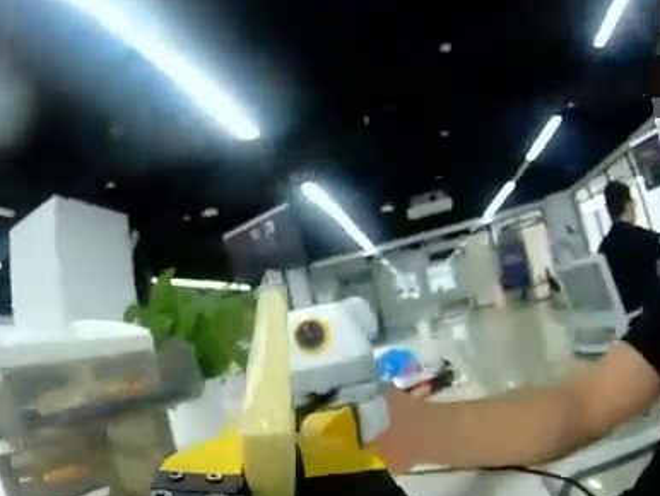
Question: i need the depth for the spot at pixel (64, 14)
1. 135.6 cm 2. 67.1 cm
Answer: 1

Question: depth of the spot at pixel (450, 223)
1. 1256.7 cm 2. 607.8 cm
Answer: 2

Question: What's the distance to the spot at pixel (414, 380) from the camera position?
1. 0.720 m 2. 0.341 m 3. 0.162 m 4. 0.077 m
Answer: 1

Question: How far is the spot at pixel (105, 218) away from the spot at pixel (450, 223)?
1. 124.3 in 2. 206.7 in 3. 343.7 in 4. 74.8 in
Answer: 2

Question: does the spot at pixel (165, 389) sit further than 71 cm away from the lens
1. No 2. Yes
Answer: 1

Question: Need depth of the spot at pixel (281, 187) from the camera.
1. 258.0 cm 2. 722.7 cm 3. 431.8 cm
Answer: 3

